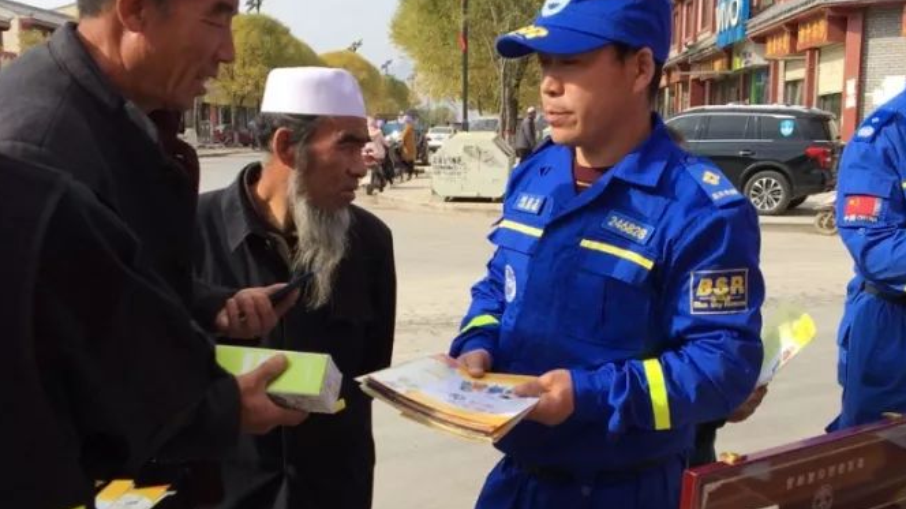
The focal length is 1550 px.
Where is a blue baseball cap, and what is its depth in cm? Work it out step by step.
Location: (596, 15)
Opposite edges: (498, 38), (670, 2)
Size in the image = sqrt((670 - 498)**2 + (38 - 2)**2) = 176 px
Real size ~ 26.2 cm
Depth = focal length * real size / size in the image = 1550 * 26.2 / 176 = 230.7 cm
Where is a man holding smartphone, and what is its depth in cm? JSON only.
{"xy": [332, 315], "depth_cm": 271.2}
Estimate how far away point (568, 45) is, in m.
2.286
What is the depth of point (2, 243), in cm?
148.0
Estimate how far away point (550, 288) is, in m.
2.392
